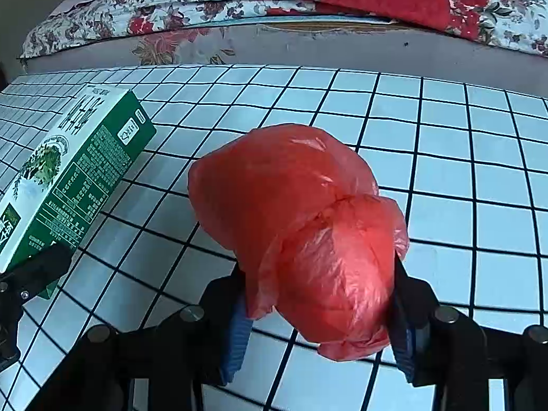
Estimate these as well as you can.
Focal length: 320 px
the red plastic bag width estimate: 5.7 cm
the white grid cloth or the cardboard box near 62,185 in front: the cardboard box
